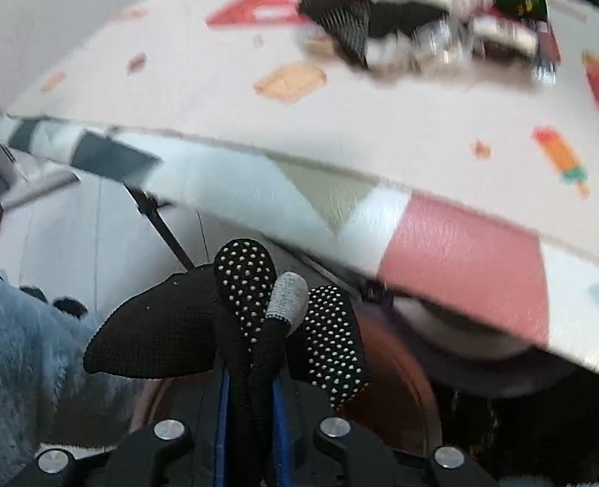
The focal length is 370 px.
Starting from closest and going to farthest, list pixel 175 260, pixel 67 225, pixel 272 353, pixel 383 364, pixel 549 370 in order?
pixel 272 353 < pixel 383 364 < pixel 549 370 < pixel 175 260 < pixel 67 225

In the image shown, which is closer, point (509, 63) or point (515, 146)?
point (515, 146)

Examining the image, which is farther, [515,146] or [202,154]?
[202,154]

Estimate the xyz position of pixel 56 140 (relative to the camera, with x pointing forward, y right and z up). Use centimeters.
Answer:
(29.3, -23.0, 10.5)

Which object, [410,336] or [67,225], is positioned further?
[67,225]

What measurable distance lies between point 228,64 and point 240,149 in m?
0.122

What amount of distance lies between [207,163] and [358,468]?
0.635 feet

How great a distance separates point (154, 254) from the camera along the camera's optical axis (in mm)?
840

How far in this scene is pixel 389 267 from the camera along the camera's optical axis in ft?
0.544

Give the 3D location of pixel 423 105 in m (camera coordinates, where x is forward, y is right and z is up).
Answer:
(0.214, 0.080, 0.087)

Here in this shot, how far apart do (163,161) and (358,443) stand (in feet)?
0.702

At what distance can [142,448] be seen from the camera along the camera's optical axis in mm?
63

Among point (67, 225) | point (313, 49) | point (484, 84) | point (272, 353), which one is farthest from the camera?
point (67, 225)

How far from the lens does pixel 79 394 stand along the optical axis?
32.6 cm

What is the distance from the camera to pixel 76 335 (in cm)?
34.8

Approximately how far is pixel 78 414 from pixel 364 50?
1.444 ft

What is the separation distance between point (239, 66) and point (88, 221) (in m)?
0.884

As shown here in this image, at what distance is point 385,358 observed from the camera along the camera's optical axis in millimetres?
299

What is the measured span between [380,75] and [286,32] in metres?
0.126

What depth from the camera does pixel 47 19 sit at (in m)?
0.834

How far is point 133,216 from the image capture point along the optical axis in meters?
0.927

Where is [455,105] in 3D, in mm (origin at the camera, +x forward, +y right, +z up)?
(211, 101, 88)

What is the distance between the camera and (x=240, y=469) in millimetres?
84
